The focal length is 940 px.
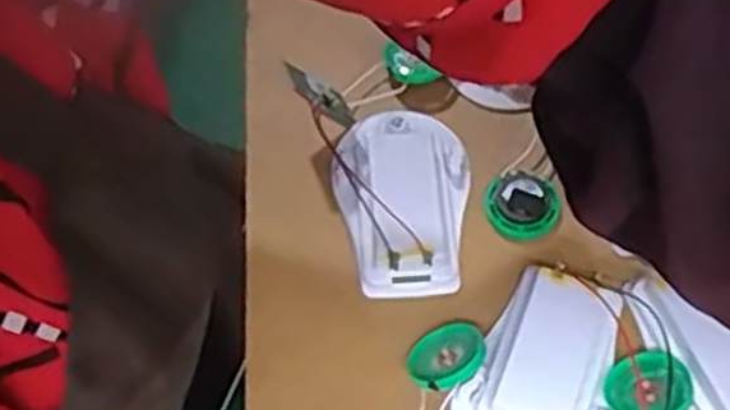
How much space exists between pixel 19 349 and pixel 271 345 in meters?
0.10

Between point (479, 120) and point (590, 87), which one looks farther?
point (479, 120)

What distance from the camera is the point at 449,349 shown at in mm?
326

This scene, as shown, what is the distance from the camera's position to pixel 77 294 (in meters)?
0.24

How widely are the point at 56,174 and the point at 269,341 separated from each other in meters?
0.13

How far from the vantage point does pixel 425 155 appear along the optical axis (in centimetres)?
36.5

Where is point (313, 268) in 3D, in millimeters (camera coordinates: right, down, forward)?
(-20, 24, 356)

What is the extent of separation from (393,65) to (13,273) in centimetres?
19.3

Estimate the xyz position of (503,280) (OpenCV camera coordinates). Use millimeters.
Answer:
(52, 28, 350)

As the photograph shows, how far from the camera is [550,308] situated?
328 millimetres

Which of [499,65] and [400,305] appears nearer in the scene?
[499,65]

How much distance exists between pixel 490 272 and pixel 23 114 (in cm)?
18.7

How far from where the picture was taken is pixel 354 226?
0.36 meters

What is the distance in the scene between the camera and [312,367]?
0.34 meters

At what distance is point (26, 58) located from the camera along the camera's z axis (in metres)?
0.22

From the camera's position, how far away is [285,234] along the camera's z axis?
0.36 metres

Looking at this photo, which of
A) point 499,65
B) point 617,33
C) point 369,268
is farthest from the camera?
point 369,268

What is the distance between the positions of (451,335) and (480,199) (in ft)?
0.20

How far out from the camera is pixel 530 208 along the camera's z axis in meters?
0.35

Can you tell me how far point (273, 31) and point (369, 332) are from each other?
0.14 meters

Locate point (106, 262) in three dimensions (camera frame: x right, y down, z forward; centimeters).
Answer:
(-7.1, 1.6, 25.6)

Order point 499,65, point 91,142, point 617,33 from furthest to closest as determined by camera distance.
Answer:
point 91,142
point 499,65
point 617,33

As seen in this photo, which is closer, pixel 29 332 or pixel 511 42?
pixel 511 42
